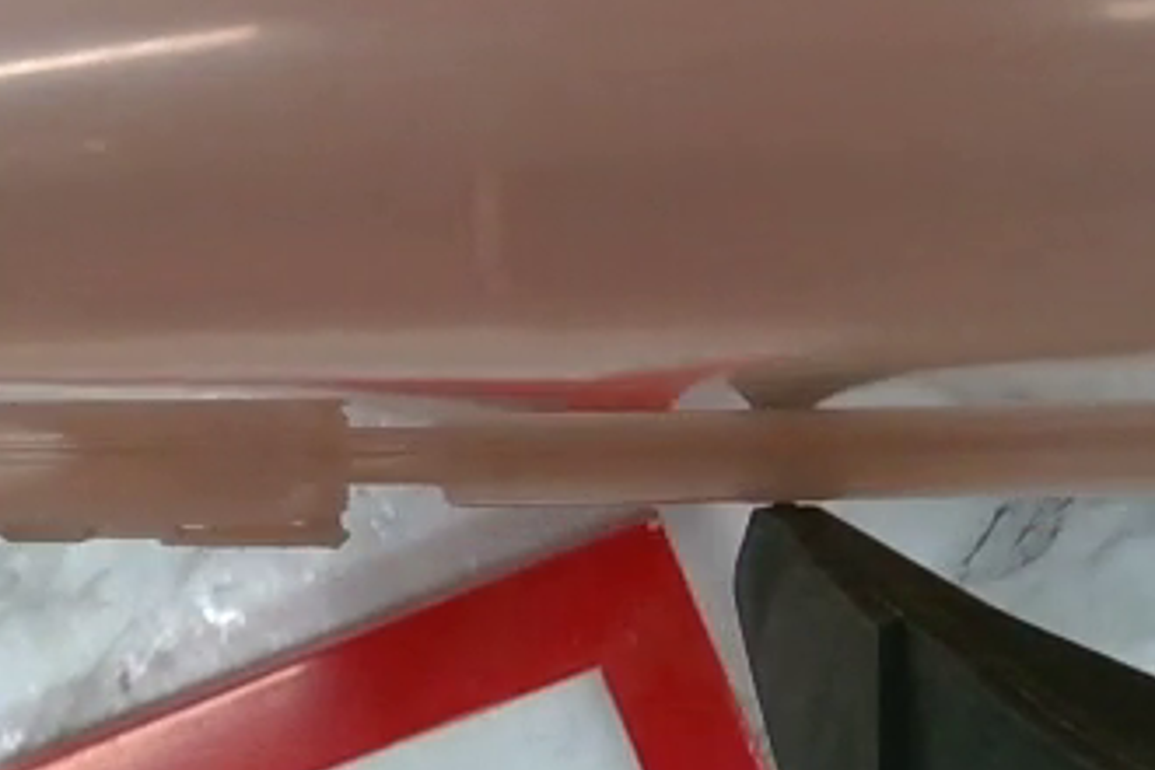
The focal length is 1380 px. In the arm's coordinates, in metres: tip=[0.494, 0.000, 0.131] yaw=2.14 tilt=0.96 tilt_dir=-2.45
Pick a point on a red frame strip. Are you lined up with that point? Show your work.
Red frame strip: at (603, 610)
Going straight down, the gripper lands at: (479, 511)
Error right in the picture ≈ 0.023 m
Error up in the picture ≈ -0.016 m
Picture right, in the arm's axes = (cos(yaw), sin(yaw)) = (cos(2.14), sin(2.14)) = (-0.539, 0.842)
Picture up, in the arm's axes = (-sin(yaw), cos(yaw)) = (-0.842, -0.539)
Move = error right × picture right + error up × picture up = 0.023 × (-0.539, 0.842) + (-0.016) × (-0.842, -0.539) = (0.001, 0.028) m
New position = tip + move = (0.494, 0.000) + (0.001, 0.028) = (0.495, 0.028) m
Length of the move = √(0.001² + 0.028²) = 0.028 m
Lined up (within 0.02 m)? 0.028 ≥ 0.02, so no
